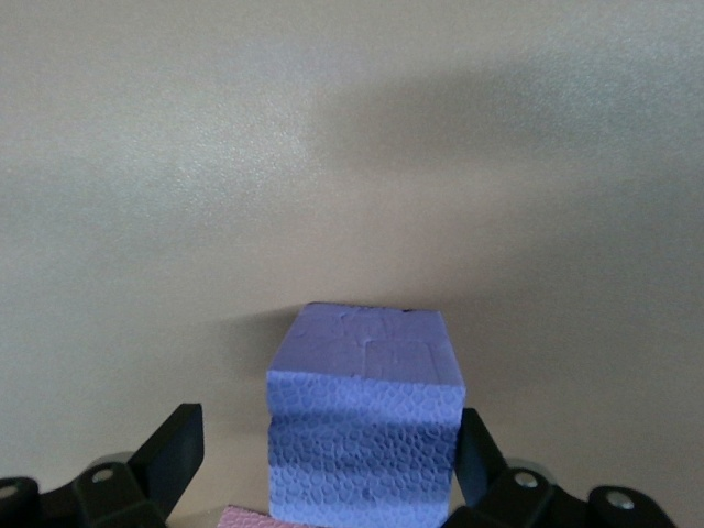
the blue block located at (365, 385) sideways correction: 0.5 in to the right
